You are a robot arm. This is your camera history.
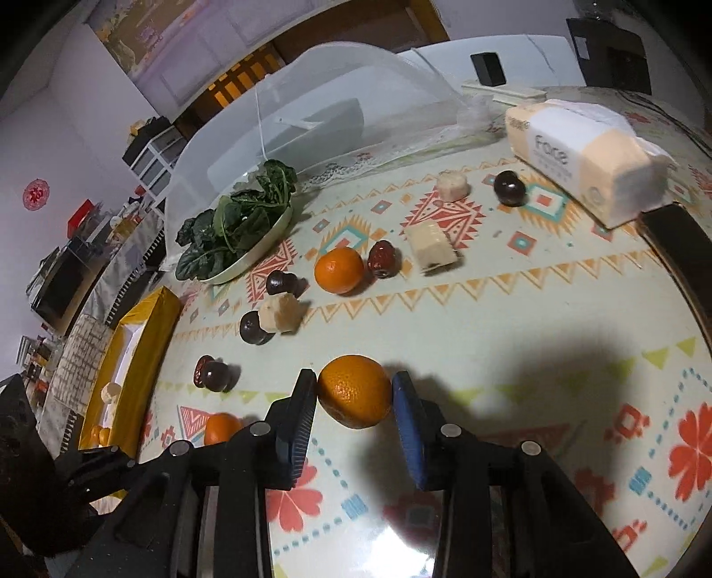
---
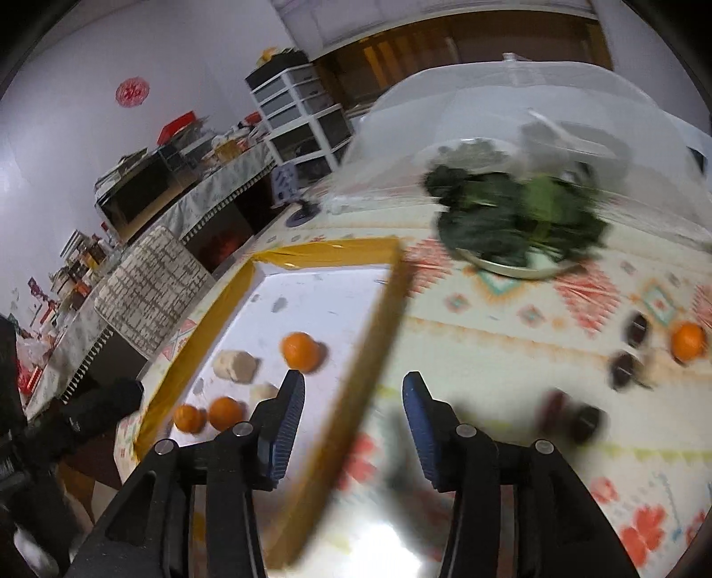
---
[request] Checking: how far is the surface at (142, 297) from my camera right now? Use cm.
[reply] Roughly 74.3 cm
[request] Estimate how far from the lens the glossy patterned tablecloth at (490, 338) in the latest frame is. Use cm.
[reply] Roughly 20.0 cm
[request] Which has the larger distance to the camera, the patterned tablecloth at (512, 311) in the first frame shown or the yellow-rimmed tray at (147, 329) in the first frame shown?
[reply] The yellow-rimmed tray
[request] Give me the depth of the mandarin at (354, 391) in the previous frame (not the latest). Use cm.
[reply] Roughly 10.9 cm
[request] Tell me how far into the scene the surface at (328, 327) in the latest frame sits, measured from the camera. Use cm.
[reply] Roughly 27.3 cm
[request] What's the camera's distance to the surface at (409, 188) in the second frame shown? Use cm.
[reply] Roughly 40.9 cm
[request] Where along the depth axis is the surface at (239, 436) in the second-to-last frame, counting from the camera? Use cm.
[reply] Roughly 7.3 cm
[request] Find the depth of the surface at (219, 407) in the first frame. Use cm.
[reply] Roughly 20.1 cm
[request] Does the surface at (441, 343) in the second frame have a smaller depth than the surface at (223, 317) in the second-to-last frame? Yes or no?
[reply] Yes
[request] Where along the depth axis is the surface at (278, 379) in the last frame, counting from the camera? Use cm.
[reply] Roughly 25.0 cm
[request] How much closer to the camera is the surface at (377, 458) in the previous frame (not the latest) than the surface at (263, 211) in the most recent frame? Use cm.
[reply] 159.8 cm
